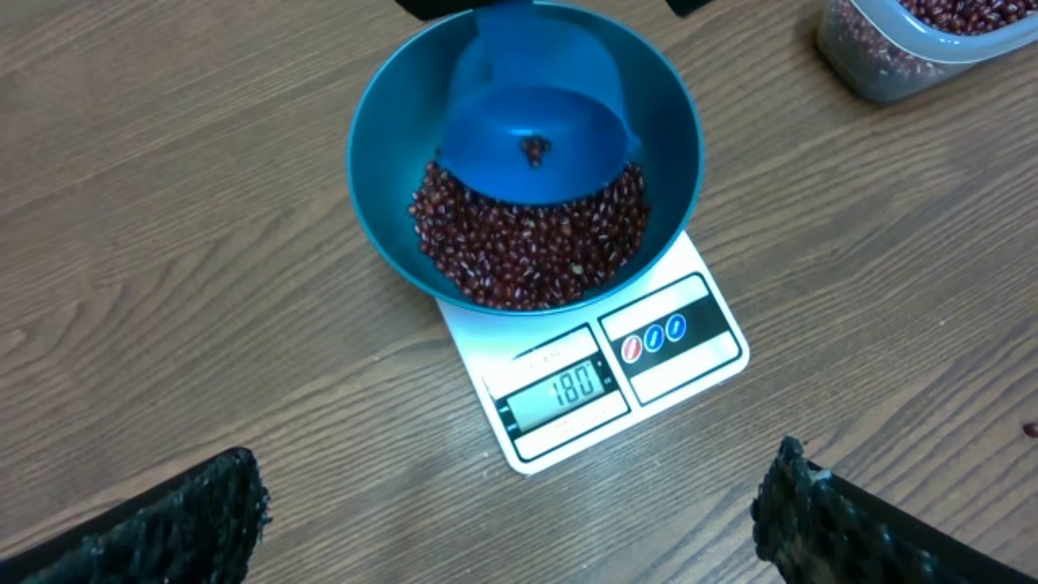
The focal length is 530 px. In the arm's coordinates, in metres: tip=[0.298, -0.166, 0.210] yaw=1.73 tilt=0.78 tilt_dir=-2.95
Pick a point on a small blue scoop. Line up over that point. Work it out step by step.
Small blue scoop: at (553, 78)
Spot straight below the gripper: (527, 474)
Error right in the picture ≈ 0.011 m
Error up in the picture ≈ 0.157 m
Picture right, in the arm's axes = (cos(yaw), sin(yaw)) = (cos(1.73), sin(1.73)) = (-0.159, 0.987)
Picture up, in the arm's axes = (-sin(yaw), cos(yaw)) = (-0.987, -0.159)
Move = error right × picture right + error up × picture up = 0.011 × (-0.159, 0.987) + 0.157 × (-0.987, -0.159) = (-0.157, -0.014) m
Target = tip + move = (0.298, -0.166) + (-0.157, -0.014) = (0.141, -0.180) m
Distance to move = √((-0.157)² + (-0.014)²) = 0.158 m
Already lined up (within 0.02 m)? 0.158 ≥ 0.02, so no
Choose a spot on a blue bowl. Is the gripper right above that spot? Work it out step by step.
Blue bowl: at (401, 111)
Spot straight below the gripper: (527, 474)
Error right in the picture ≈ -0.069 m
Error up in the picture ≈ 0.183 m
Picture right, in the arm's axes = (cos(yaw), sin(yaw)) = (cos(1.73), sin(1.73)) = (-0.159, 0.987)
Picture up, in the arm's axes = (-sin(yaw), cos(yaw)) = (-0.987, -0.159)
Move = error right × picture right + error up × picture up = -0.069 × (-0.159, 0.987) + 0.183 × (-0.987, -0.159) = (-0.170, -0.097) m
Target = tip + move = (0.298, -0.166) + (-0.170, -0.097) = (0.128, -0.263) m
Distance to move = √((-0.170)² + (-0.097)²) = 0.196 m
Lined up (within 0.02 m)? 0.196 ≥ 0.02, so no
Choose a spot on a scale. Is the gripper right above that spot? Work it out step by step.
Scale: at (578, 372)
Spot straight below the gripper: (527, 474)
Error right in the picture ≈ 0.028 m
Error up in the picture ≈ 0.055 m
Picture right, in the arm's axes = (cos(yaw), sin(yaw)) = (cos(1.73), sin(1.73)) = (-0.159, 0.987)
Picture up, in the arm's axes = (-sin(yaw), cos(yaw)) = (-0.987, -0.159)
Move = error right × picture right + error up × picture up = 0.028 × (-0.159, 0.987) + 0.055 × (-0.987, -0.159) = (-0.059, 0.019) m
Target = tip + move = (0.298, -0.166) + (-0.059, 0.019) = (0.239, -0.147) m
Distance to move = √((-0.059)² + 0.019²) = 0.062 m
Lined up (within 0.02 m)? 0.062 ≥ 0.02, so no
